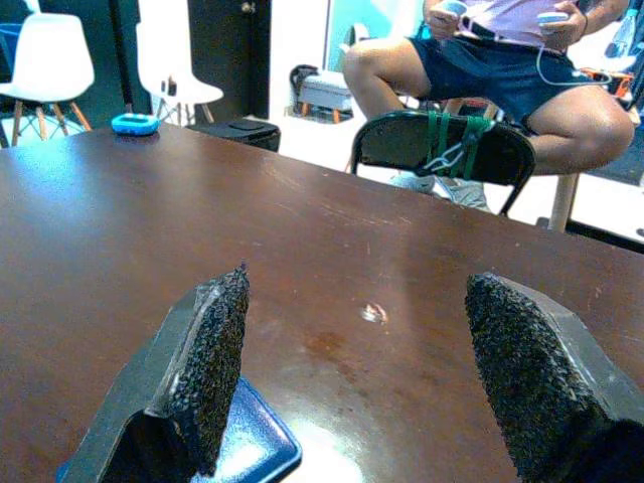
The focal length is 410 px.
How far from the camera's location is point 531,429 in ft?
0.26

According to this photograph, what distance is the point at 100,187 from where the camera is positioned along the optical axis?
52.9cm

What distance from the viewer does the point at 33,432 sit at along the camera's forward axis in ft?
0.75

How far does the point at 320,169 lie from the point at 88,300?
403 mm

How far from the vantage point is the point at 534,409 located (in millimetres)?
76

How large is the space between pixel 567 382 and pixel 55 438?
0.26m

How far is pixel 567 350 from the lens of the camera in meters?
0.07

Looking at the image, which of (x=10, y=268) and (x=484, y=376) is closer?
(x=484, y=376)

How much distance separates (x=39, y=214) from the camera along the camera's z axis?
17.91 inches

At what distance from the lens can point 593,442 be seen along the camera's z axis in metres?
0.07

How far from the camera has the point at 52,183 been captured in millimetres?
530

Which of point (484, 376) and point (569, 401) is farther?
point (484, 376)

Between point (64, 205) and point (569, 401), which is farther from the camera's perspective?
point (64, 205)

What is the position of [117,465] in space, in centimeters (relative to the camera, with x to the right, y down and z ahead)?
(-3.1, 3.5, 6.2)

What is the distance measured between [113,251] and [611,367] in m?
0.42

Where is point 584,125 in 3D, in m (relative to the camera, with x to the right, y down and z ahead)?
(0.614, -0.261, 0.951)

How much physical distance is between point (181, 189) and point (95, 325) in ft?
0.88
